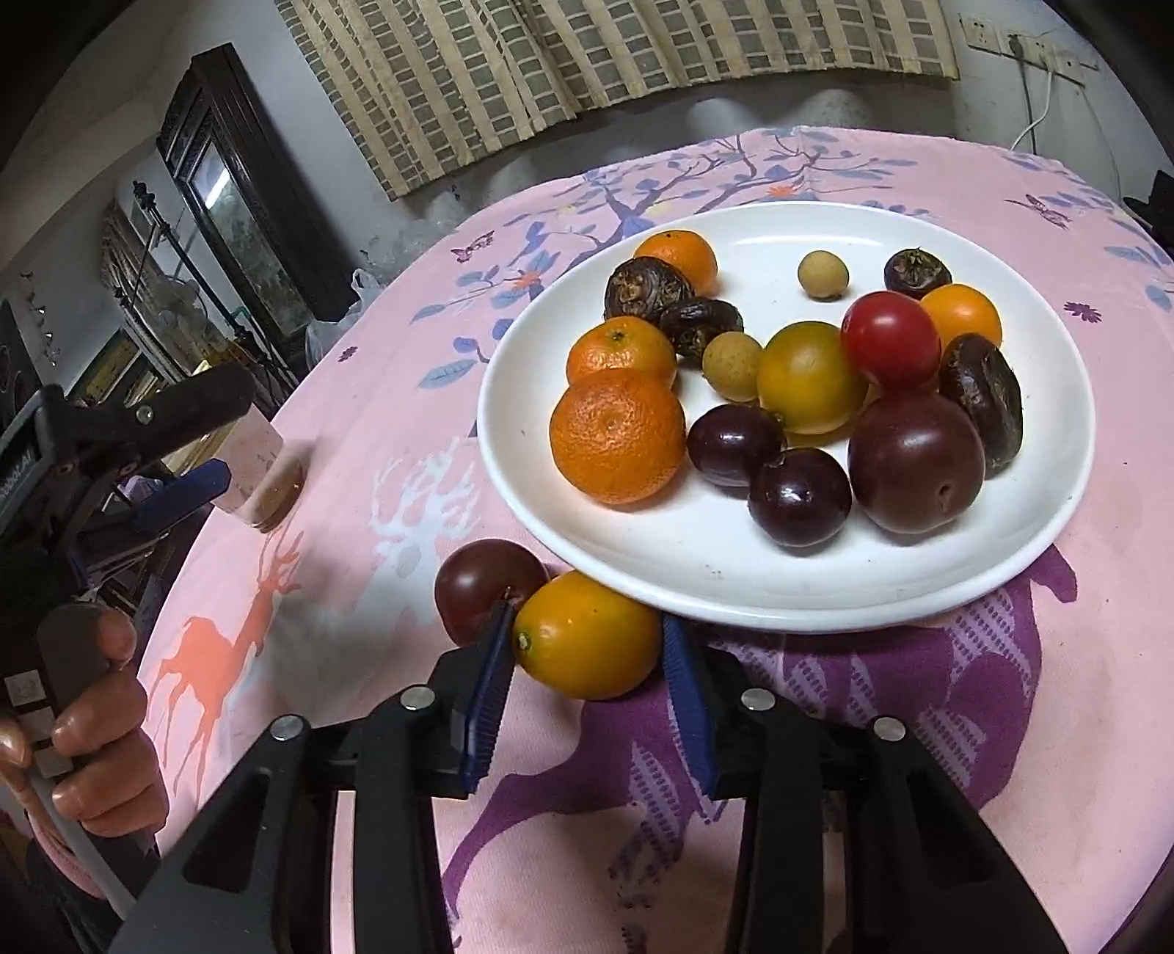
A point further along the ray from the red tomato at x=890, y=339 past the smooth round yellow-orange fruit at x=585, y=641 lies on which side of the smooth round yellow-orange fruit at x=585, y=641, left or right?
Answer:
left
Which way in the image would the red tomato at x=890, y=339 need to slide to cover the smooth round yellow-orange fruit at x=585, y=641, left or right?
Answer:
left
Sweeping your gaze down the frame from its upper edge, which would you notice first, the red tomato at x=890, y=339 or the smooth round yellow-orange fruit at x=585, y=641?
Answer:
the red tomato
